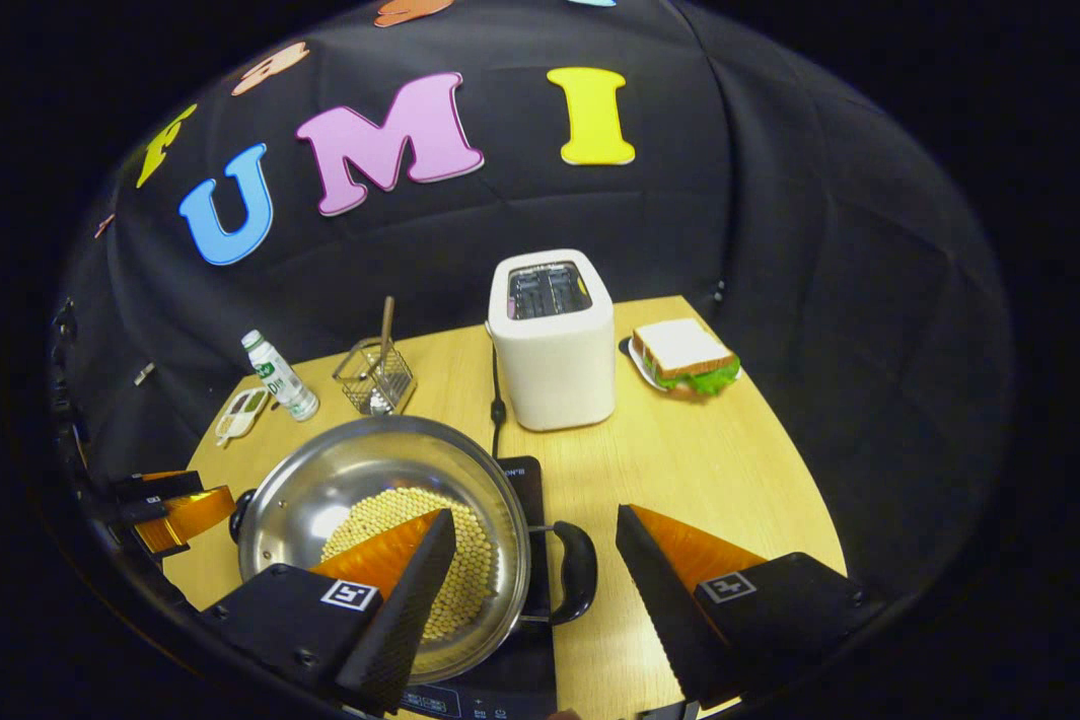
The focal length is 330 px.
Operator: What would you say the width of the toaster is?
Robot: My estimate is 11.3 cm.
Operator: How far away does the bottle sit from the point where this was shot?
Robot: Roughly 44.3 cm.
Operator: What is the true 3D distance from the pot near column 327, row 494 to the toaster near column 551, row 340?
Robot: The distance is about 29.1 cm.
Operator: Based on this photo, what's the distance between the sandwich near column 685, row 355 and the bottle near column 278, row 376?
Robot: ~63.5 cm
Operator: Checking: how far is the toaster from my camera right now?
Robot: I'd say 29.5 cm.
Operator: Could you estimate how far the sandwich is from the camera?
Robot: I'd say 37.4 cm.
